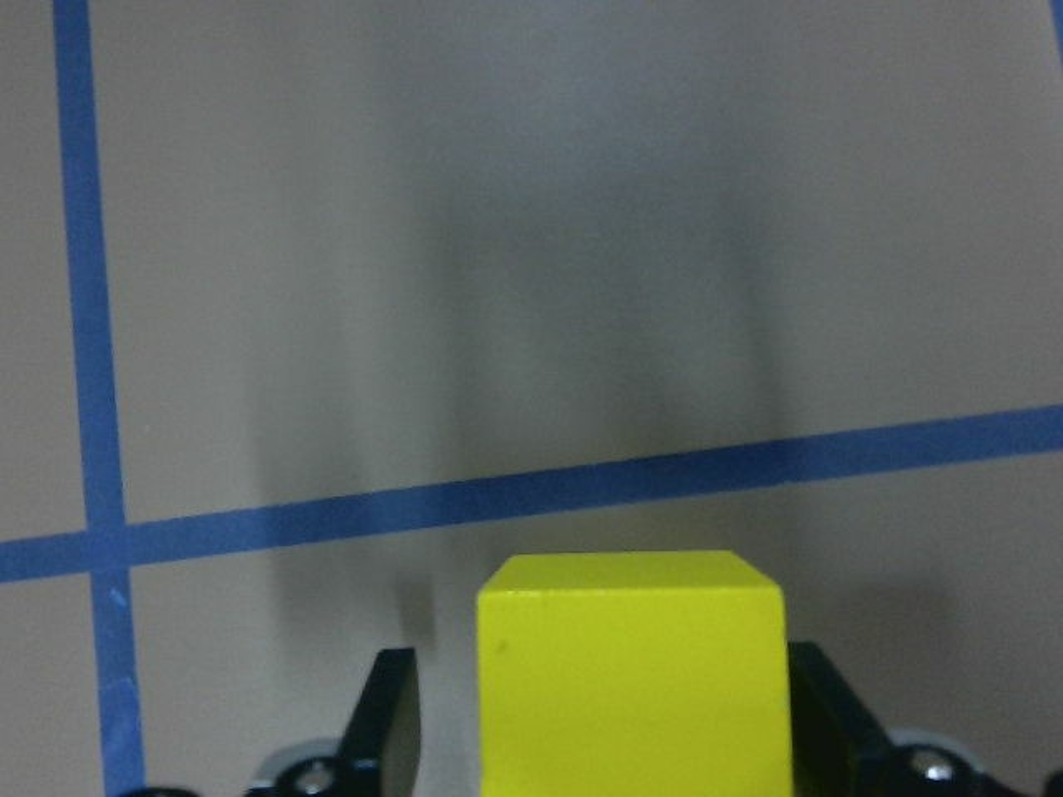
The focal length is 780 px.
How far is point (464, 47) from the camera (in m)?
0.195
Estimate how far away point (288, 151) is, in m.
0.197
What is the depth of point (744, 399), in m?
0.185
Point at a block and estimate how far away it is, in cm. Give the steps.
Position in the image: (633, 668)
Endpoints: (479, 674), (786, 674)
Size in the image = 786 - 479 = 307 px
Real size ≈ 5.2 cm
Depth = focal length × real size / size in the image = 780 × 5.2 / 307 = 13.2 cm
